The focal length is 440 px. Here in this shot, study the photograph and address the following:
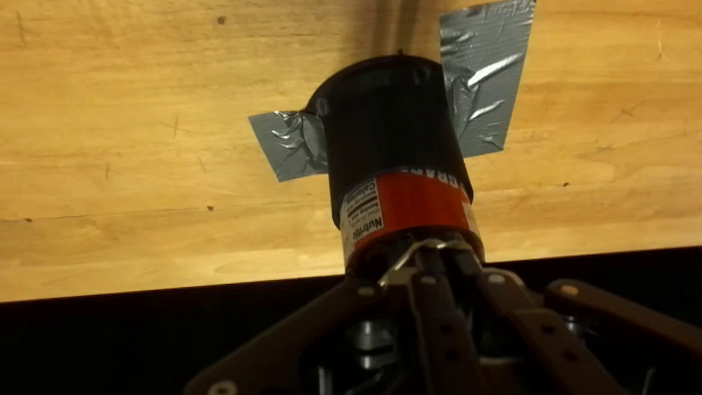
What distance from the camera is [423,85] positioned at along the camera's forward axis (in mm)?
243

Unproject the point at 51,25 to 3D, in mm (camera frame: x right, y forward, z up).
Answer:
(-139, 208, 80)

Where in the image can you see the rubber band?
(434, 244)

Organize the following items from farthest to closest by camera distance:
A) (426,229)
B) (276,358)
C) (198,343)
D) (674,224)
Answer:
(198,343)
(674,224)
(426,229)
(276,358)

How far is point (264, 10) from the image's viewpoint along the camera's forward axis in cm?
21.2

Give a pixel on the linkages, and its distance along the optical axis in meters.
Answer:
(286, 340), 0.099 meters

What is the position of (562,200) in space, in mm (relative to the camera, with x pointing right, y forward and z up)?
(188, 390, -2)

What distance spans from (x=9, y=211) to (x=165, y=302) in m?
0.337

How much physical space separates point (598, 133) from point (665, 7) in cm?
10.1

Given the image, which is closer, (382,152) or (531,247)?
(382,152)

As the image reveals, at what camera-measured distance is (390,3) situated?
0.214 meters

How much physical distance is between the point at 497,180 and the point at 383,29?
0.179 m

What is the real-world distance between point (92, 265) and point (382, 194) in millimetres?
319

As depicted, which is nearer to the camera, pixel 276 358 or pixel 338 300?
pixel 276 358

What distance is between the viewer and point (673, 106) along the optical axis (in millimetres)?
298

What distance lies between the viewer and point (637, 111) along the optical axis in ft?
0.980

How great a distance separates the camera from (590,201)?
39.7cm

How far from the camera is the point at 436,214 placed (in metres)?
0.204

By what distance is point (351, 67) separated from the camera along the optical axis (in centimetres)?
24.3
